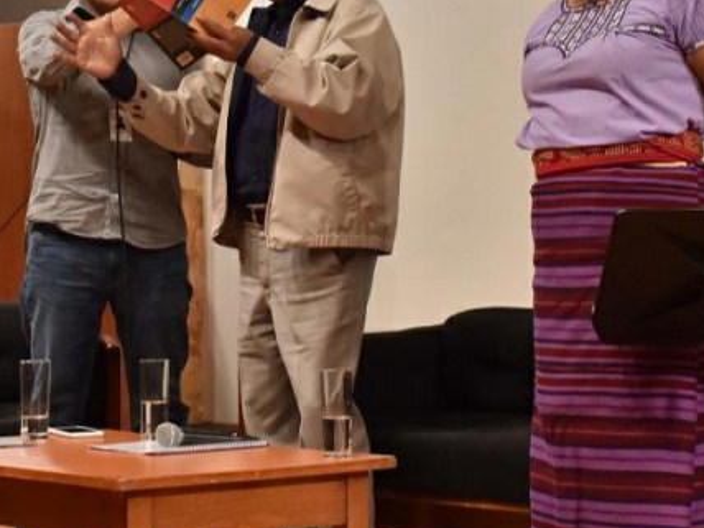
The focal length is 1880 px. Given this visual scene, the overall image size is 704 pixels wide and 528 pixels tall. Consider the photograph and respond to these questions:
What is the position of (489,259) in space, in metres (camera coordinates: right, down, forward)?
(0.56, -0.02, 7.69)

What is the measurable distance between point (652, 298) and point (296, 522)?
0.78 meters

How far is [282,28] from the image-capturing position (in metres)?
4.12

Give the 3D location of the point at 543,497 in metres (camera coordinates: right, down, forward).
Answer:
(0.36, 0.44, 3.57)

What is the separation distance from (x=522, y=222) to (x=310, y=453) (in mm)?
4126

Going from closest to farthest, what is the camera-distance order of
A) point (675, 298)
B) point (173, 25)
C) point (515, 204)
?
point (675, 298) → point (173, 25) → point (515, 204)

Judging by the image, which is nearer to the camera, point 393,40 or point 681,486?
point 681,486

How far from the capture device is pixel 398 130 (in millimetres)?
4021

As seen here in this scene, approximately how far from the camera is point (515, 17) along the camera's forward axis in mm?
7560

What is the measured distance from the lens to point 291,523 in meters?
3.40

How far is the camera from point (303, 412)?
13.0 feet

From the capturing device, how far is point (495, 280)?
7.67 meters

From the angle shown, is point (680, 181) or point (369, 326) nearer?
point (680, 181)

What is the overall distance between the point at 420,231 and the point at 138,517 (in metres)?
4.91

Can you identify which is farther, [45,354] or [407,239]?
[407,239]

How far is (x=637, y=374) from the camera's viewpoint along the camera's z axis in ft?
11.2

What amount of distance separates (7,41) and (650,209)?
5.87 metres

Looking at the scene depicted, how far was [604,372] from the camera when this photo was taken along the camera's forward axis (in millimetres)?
3438

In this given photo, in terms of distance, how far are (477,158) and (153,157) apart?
3.33 metres

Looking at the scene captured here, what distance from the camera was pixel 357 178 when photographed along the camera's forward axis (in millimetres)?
3936

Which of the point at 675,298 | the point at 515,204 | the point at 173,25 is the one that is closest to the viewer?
the point at 675,298

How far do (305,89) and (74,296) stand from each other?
98cm

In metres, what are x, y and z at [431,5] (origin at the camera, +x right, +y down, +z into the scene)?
(0.34, -1.09, 7.91)
